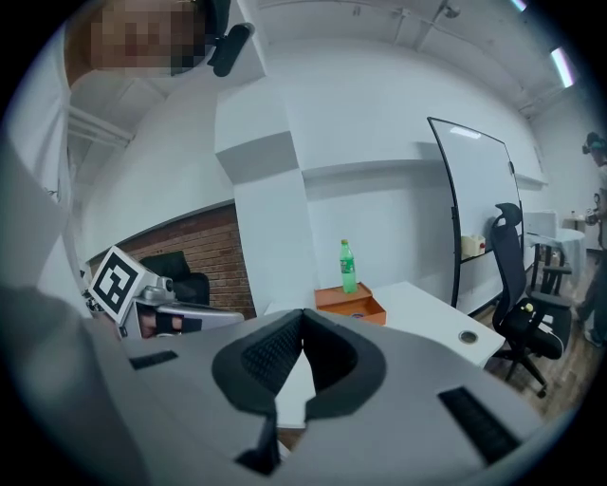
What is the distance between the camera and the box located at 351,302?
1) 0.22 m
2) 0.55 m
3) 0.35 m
2
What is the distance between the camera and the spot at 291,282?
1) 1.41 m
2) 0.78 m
2
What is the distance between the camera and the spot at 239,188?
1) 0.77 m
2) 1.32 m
1
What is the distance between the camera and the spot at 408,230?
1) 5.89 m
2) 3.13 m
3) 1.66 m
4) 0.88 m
4
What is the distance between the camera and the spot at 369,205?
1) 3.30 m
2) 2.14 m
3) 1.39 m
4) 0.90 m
4
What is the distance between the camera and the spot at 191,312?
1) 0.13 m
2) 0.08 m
1
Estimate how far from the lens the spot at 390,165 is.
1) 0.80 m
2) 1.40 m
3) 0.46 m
1
